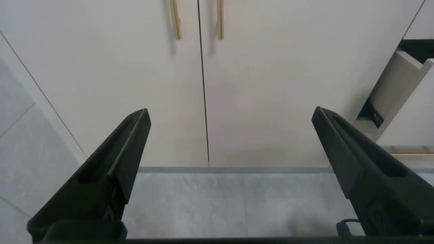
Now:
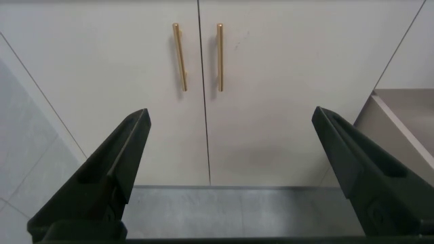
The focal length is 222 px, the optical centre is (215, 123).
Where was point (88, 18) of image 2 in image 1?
out of view
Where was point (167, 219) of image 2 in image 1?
[161, 205]
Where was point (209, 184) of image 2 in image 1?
[208, 165]
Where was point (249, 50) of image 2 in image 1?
out of view
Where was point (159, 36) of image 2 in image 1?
out of view
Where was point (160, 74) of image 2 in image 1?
[148, 18]
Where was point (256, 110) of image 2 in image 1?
[261, 68]
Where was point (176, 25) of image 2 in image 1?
out of view
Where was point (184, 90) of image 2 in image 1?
[177, 39]
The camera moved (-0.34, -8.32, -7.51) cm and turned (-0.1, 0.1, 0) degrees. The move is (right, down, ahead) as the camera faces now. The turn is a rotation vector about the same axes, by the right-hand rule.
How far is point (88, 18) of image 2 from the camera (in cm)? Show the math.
In image 1: out of view, so can't triangulate
Depth ~ 39.0 cm
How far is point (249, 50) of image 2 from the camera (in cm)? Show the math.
In image 1: out of view, so can't triangulate
Depth ~ 42.6 cm
